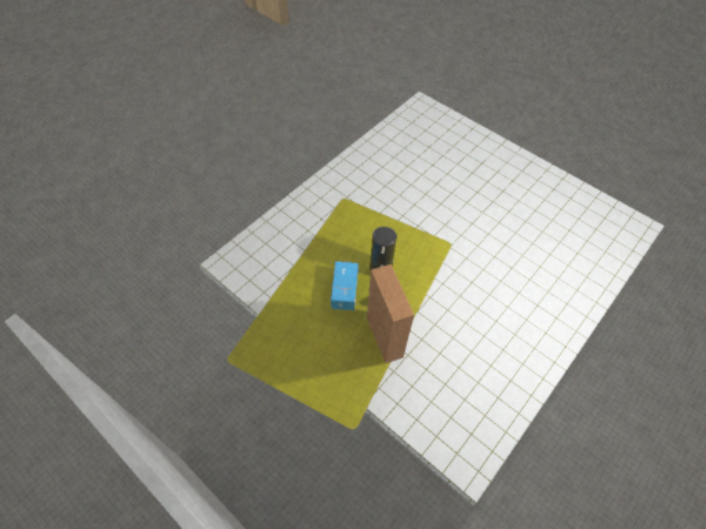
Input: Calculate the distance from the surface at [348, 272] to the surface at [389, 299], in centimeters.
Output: 23.5
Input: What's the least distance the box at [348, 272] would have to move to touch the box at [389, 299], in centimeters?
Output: 3.2
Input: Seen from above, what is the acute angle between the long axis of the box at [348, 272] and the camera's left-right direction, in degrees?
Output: 86
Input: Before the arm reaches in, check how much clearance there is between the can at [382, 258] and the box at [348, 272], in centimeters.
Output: 2.9
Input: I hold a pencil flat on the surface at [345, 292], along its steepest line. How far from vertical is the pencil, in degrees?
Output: 90
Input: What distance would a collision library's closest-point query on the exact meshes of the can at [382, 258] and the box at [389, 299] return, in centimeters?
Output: 8.9
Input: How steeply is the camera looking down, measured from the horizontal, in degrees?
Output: 57
